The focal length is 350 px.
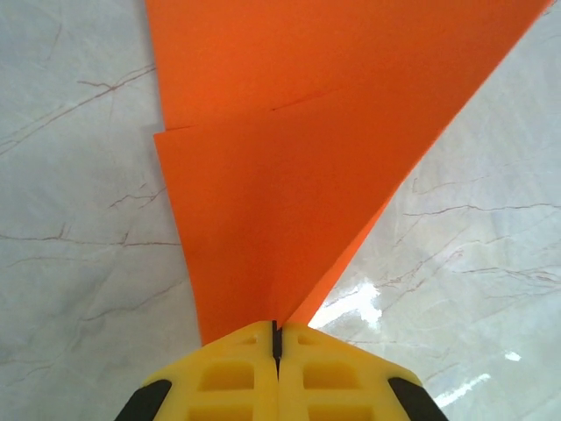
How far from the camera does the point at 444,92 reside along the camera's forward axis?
0.12 meters

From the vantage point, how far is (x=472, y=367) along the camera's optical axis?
0.13 metres

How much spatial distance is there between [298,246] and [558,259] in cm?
11.7

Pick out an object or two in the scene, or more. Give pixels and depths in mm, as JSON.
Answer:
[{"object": "paper", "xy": [288, 175], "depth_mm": 100}]

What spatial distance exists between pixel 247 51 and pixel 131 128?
3.8 cm

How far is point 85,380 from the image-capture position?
3.50 inches

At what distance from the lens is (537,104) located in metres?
0.13

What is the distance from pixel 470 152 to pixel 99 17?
123 mm

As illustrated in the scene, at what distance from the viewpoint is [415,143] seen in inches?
4.50

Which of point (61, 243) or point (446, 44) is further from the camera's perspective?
point (446, 44)

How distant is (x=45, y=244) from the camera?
84 mm

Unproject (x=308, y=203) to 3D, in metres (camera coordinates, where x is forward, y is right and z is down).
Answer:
(0.101, 0.010, -0.003)

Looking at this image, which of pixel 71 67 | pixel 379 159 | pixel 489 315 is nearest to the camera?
pixel 71 67

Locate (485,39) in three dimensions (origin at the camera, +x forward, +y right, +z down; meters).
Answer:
(0.121, 0.075, -0.062)

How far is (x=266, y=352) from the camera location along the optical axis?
0.07 meters

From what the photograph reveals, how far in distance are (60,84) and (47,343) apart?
2.53 inches

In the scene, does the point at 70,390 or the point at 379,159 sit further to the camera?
the point at 379,159

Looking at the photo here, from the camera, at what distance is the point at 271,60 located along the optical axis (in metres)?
0.10
